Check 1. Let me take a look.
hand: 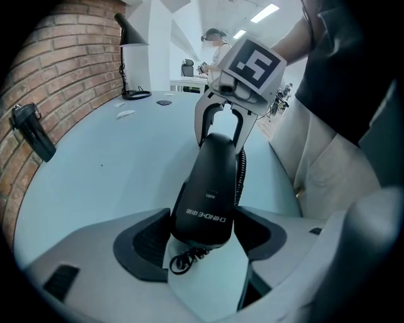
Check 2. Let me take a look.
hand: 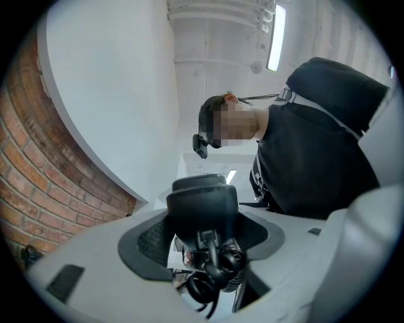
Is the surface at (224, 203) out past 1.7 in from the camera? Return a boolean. true
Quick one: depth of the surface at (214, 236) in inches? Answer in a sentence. The range from the camera to the surface at (214, 236) is 3.0 in.
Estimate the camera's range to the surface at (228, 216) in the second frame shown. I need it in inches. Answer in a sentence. The camera's distance to the surface at (228, 216) in the second frame shown comes out to 3.2 in.
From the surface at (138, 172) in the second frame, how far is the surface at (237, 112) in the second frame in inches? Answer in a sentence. A straight line from the surface at (138, 172) in the second frame to the surface at (237, 112) in the second frame would be 27.4 in long.
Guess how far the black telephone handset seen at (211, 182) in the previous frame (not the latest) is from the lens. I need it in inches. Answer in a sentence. The picture puts the black telephone handset seen at (211, 182) in the previous frame (not the latest) at a depth of 4.1 in.
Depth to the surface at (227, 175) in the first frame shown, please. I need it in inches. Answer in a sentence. The depth at the surface at (227, 175) in the first frame shown is 4.4 in.
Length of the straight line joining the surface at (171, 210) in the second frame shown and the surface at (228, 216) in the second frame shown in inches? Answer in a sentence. A straight line from the surface at (171, 210) in the second frame shown to the surface at (228, 216) in the second frame shown would be 2.2 in long.
